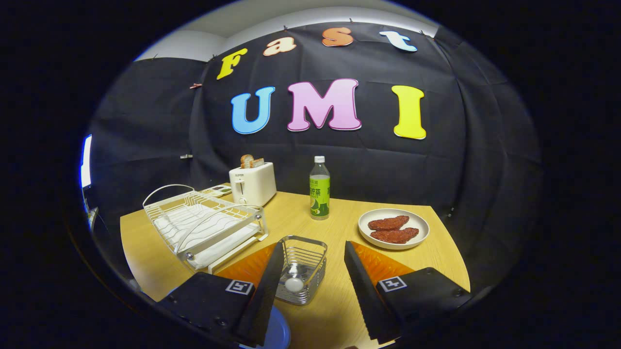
How far is the spot at pixel column 288, row 136 from me, looking through this camera? Approximately 0.705 metres
camera to the white toaster at column 253, row 184 distance pls Approximately 0.497 metres
distance from the white toaster at column 253, row 184 to the spot at pixel column 220, row 154? Approximately 0.572 metres
Does the gap between the lens and the spot at pixel column 346, row 198 exceed 0.42 metres? Reply YES or NO. YES
In this image, which is closer: the spot at pixel column 388, row 111 or the spot at pixel column 220, row 154? The spot at pixel column 388, row 111
Compare the spot at pixel column 380, row 86 with the spot at pixel column 219, row 223: which one is closer to the camera? The spot at pixel column 219, row 223
